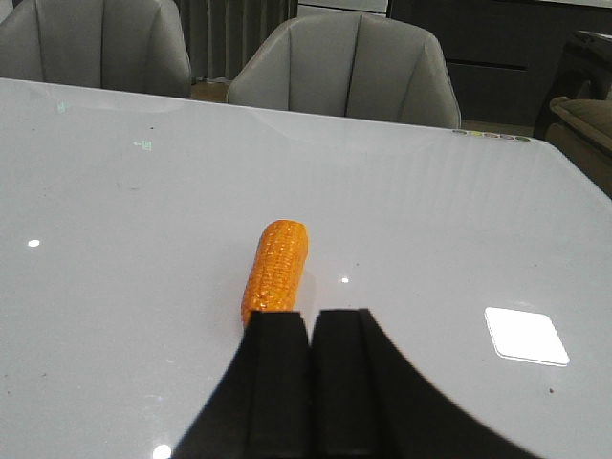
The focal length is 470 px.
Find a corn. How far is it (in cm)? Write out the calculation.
Position in the image: (271, 291)
Endpoints: (251, 268), (298, 281)
Size in the image = √((298 − 251)² + (281 − 268)²) = 49 px
Real size ≈ 3.8 cm
Depth = focal length × real size / size in the image = 470 × 3.8 / 49 = 36.4 cm
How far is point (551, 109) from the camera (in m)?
1.585
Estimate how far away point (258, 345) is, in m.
0.096
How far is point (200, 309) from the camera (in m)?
0.376
